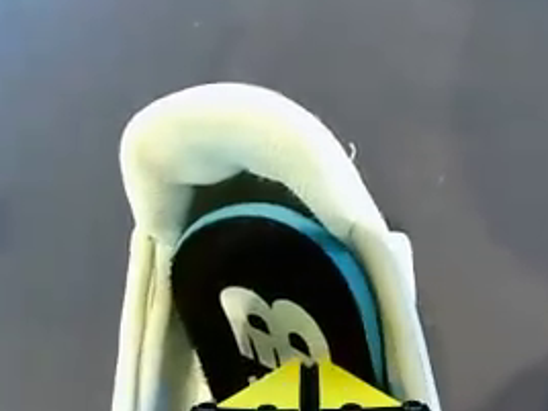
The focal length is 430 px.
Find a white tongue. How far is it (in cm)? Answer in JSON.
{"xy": [199, 135], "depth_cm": 7.6}
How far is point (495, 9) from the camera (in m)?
0.229
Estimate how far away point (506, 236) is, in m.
0.180
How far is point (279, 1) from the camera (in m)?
0.246
